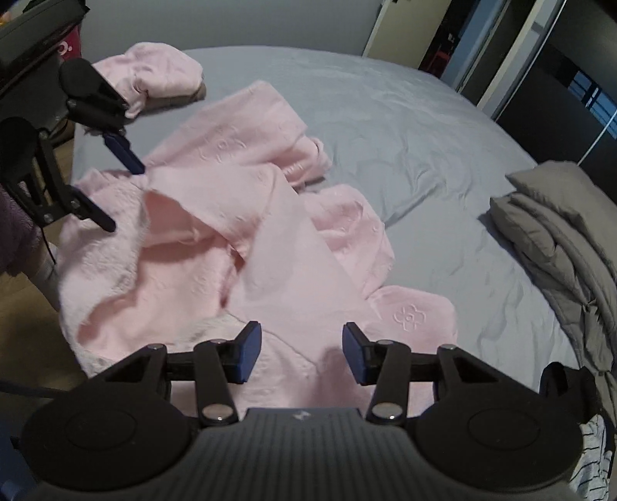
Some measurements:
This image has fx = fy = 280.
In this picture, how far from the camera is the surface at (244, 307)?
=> about 205 millimetres
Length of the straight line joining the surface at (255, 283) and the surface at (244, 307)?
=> about 23 millimetres
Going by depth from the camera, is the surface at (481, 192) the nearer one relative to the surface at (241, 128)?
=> no
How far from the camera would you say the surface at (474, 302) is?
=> about 400 millimetres
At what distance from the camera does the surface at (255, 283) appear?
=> about 220 millimetres
